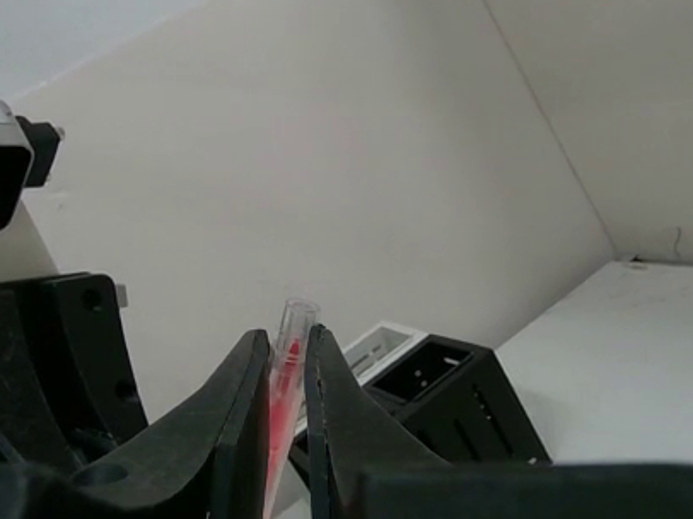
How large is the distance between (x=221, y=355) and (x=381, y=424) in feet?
2.353

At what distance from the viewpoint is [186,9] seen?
773 mm

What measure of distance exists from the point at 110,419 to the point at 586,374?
612 millimetres

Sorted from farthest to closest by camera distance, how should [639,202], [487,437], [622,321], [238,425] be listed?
[639,202] → [622,321] → [487,437] → [238,425]

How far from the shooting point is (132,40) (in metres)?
0.753

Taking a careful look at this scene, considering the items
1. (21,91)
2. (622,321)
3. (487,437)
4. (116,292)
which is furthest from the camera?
(622,321)

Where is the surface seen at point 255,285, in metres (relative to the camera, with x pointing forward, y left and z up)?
(0.799, 0.109, -0.031)

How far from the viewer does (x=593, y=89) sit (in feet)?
2.722

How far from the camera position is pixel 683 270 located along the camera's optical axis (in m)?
0.811

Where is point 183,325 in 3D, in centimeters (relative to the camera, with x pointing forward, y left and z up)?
(77.1, 18.8, -7.6)

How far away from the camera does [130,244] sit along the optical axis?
2.463 feet

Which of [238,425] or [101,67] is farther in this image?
[101,67]

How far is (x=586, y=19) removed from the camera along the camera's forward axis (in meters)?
0.777

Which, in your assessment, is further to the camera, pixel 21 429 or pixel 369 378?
pixel 369 378

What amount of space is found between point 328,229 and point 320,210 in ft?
0.083

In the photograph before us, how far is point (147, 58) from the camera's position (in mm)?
759

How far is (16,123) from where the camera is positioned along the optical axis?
7.97 inches

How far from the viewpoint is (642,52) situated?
0.737m

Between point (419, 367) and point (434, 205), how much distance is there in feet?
0.919

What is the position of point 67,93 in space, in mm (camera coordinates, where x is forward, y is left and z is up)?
(730, 309, 184)

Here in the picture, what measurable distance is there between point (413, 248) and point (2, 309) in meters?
0.697

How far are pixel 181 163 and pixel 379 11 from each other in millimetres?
318

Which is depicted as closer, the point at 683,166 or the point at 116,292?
the point at 116,292
